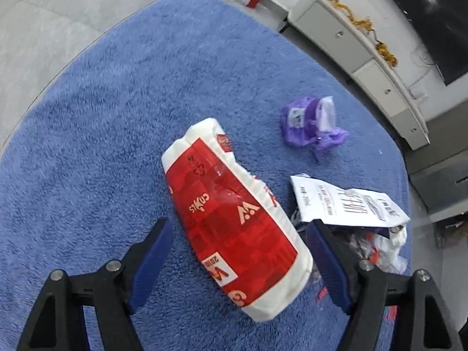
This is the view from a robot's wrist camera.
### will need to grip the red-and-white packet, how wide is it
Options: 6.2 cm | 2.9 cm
6.2 cm

